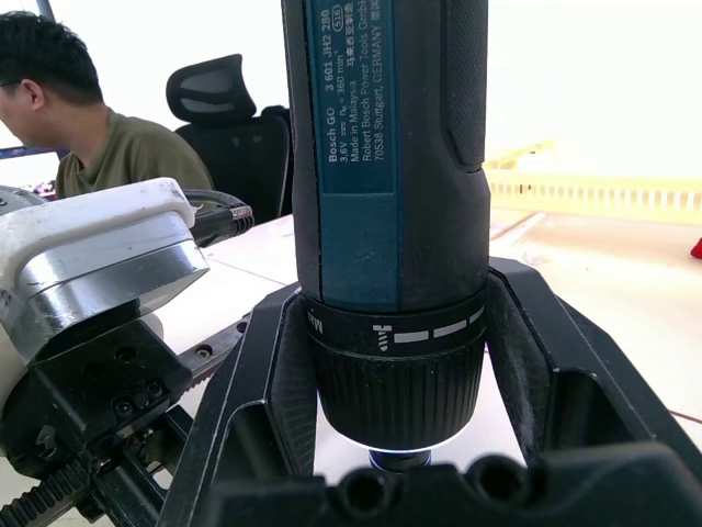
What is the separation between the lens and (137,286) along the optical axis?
88 millimetres

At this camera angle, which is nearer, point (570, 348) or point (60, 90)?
point (570, 348)

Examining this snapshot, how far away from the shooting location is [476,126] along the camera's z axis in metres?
0.070

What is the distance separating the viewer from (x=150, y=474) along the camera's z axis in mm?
113

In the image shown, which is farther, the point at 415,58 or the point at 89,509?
the point at 89,509

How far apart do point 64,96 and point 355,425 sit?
1.029 metres

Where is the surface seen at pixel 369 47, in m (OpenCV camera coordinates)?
(0.002, -0.032, 0.062)

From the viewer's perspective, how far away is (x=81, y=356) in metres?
0.107

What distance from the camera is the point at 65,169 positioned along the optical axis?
960mm

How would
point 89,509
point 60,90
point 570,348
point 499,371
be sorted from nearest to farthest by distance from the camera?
point 570,348 < point 499,371 < point 89,509 < point 60,90

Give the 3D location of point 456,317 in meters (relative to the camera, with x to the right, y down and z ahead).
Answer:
(0.019, 0.010, 0.076)

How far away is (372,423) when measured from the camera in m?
0.084

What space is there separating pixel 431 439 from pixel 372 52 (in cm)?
7.3

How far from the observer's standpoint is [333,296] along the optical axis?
76mm

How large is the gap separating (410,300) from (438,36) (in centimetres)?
4.1

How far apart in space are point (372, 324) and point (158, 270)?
0.048m

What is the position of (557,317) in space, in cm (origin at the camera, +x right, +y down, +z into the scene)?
(3.3, 0.9, 6.8)

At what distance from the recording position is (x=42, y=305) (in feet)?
0.271

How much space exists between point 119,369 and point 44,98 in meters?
0.979

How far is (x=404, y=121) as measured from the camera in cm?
6.4

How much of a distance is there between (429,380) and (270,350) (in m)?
0.030

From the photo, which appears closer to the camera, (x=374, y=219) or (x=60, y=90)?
(x=374, y=219)

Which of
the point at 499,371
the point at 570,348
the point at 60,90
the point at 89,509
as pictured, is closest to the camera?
the point at 570,348
